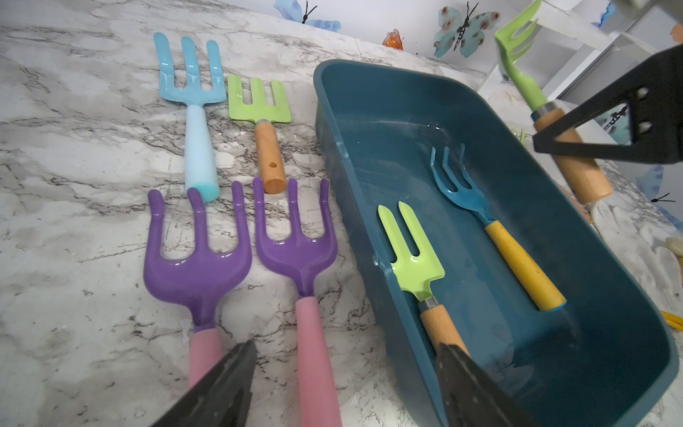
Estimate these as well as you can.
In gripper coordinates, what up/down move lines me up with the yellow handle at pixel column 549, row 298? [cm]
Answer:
down: 8.4 centimetres
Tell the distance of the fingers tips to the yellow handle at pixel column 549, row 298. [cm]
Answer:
24.5 centimetres
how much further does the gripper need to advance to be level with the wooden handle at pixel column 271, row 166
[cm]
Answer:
16.0 centimetres
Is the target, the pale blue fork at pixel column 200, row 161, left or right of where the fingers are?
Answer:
left
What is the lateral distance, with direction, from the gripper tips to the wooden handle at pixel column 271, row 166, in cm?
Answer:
left: 6.9 centimetres
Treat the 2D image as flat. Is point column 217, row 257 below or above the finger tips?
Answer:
above
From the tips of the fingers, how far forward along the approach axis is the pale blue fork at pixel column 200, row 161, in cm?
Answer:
14.0 centimetres
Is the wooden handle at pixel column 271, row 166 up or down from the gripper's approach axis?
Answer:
up
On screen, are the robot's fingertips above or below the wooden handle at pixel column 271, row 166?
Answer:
below
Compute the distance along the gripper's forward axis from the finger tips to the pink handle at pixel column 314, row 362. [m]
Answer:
0.037 metres
